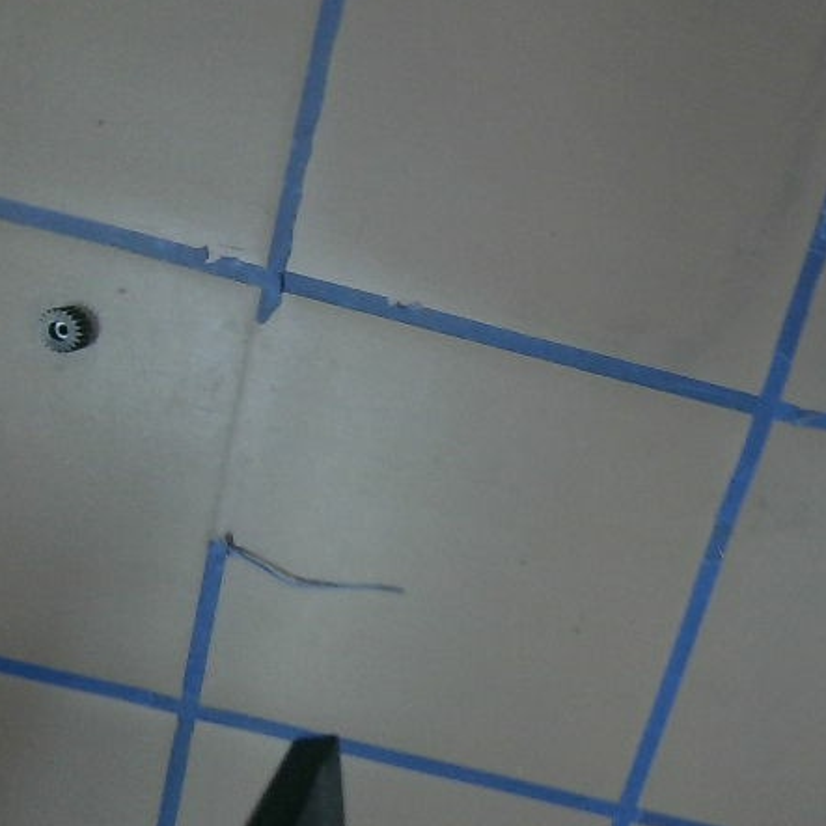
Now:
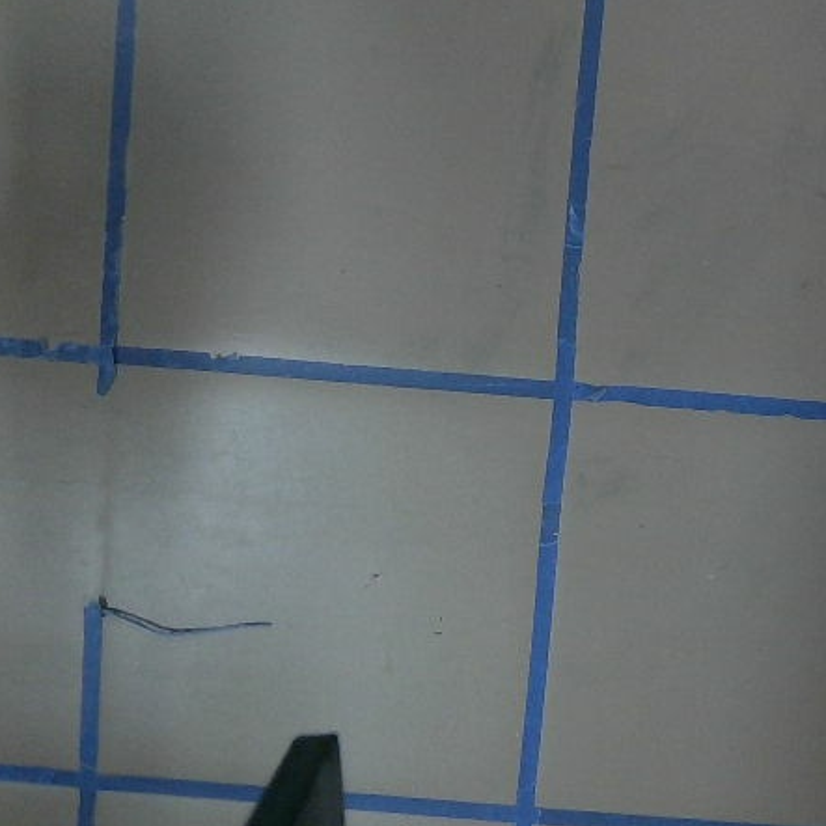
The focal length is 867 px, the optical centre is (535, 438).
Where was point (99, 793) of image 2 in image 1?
[198, 723]
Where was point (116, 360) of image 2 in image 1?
[283, 287]
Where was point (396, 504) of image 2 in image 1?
[560, 494]
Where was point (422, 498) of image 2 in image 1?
[589, 493]
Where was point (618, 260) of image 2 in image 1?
out of view
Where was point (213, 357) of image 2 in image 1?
[391, 303]
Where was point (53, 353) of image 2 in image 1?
[213, 266]
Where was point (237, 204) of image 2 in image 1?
[448, 132]
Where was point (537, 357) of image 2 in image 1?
[748, 366]
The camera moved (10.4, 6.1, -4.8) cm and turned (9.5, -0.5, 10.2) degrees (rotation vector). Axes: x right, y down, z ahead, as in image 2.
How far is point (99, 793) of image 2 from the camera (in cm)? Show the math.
In image 1: (198, 723)
Lens distortion: small
Without the rotation = (198, 723) rotated by (-9.5, 0.5, -10.2) degrees = (254, 952)
Parallax in y = 952 − 793 = 159 px
Pixels from centre = 952 − 438 = 514 px
Depth = (focal length × move down − pixels from centre × move ahead) / parallax = (867 × 6.1 − 514 × (-4.8)) / 159 = (5288.7 − (-2467.2)) / 159 = 7755.9 / 159 = 48.8 cm
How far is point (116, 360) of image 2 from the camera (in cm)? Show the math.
In image 1: (283, 287)
Lens distortion: small
Without the rotation = (283, 287) rotated by (-9.5, 0.5, -10.2) degrees = (284, 477)
Parallax in x = 284 − 116 = 168 px
Pixels from centre = 284 − 535 = -251 px
Depth = (focal length × move right − pixels from centre × move ahead) / parallax = (867 × 10.4 − (-251) × (-4.8)) / 168 = (9016.8 − 1204.8) / 168 = 7812 / 168 = 46.5 cm
